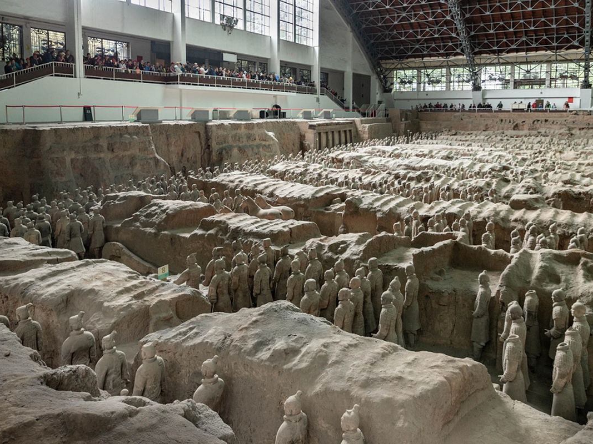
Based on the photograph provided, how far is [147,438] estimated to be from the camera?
2702 mm

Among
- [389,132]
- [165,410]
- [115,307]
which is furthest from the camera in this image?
[389,132]

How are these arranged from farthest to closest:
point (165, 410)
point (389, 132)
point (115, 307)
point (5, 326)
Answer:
point (389, 132) > point (115, 307) > point (5, 326) > point (165, 410)

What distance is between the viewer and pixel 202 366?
144 inches

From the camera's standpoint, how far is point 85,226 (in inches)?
347

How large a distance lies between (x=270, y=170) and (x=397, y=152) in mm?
5168

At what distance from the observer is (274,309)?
177 inches

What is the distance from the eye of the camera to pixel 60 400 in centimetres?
294

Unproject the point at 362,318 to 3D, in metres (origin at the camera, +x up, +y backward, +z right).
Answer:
(-0.99, -5.61, 0.67)

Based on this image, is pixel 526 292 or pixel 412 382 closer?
pixel 412 382

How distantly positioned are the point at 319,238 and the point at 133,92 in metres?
13.9

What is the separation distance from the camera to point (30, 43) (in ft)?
59.7

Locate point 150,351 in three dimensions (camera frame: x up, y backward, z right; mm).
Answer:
(-916, -3854, -1032)

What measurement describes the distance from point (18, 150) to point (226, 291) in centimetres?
768

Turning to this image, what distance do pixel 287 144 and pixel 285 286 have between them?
14.5 m

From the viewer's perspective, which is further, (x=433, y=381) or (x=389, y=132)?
(x=389, y=132)

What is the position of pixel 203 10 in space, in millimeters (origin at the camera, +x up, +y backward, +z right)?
(9296, -23924, -4093)

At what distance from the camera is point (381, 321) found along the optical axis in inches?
204

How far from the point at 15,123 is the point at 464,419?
1362cm

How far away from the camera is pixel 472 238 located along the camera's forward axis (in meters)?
8.62

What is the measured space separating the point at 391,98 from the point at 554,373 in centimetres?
3567

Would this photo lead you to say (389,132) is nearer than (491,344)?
No

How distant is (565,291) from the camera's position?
18.0 ft
